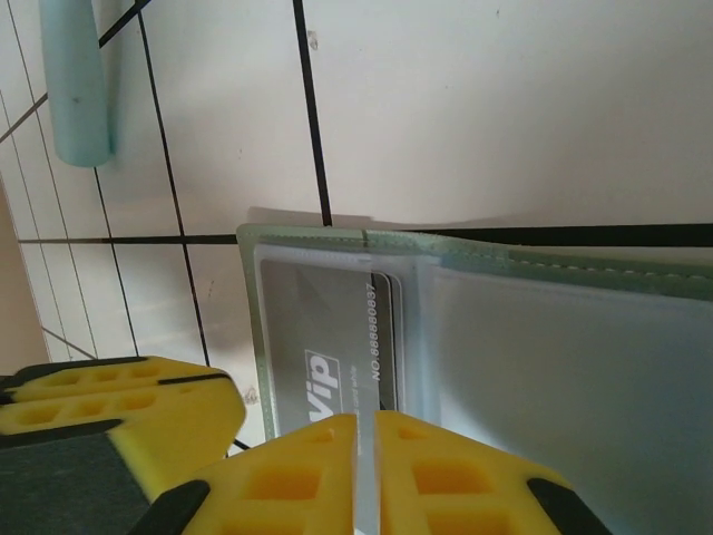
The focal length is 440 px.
Is the spot at pixel [553, 71] more distant from the camera than 1 inch?
=> Yes.
Is the spot at pixel [455, 47] more distant from the camera than 3 inches?
=> Yes.
Is the spot at pixel [480, 101] more distant from the camera than 2.3 inches?
=> Yes.
Is the spot at pixel [467, 468] more distant from the camera than 2 inches?
=> Yes.
Is the spot at pixel [540, 54] more distant from the camera than 5.9 inches?
=> No.
Is the spot at pixel [79, 410] more distant from the camera than 9 inches?
=> No.
What's the range from the camera to the spot at pixel [526, 108]? Report lengths in inches.
=> 3.4
